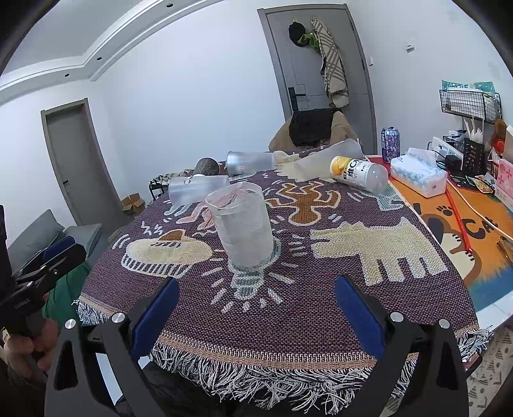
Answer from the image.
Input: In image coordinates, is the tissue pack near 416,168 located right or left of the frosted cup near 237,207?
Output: Right
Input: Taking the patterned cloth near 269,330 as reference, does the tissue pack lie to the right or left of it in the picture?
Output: Right
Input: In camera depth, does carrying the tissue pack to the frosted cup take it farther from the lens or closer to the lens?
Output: Closer
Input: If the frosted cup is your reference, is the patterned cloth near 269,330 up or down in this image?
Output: Down
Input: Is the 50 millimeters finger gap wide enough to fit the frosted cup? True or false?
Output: False
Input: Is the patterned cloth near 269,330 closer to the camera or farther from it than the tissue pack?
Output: Closer
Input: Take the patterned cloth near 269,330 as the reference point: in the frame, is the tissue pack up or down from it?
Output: Up
